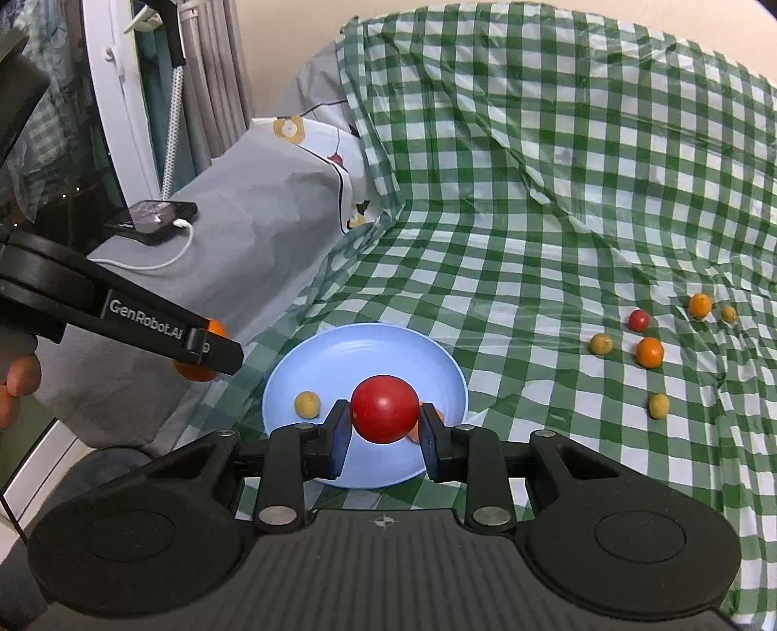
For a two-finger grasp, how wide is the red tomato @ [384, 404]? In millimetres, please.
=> 25
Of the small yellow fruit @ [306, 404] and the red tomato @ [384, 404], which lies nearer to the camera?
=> red tomato
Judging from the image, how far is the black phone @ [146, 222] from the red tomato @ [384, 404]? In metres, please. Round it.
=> 0.39
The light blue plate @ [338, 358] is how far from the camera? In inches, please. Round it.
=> 16
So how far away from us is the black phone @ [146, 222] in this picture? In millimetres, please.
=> 349
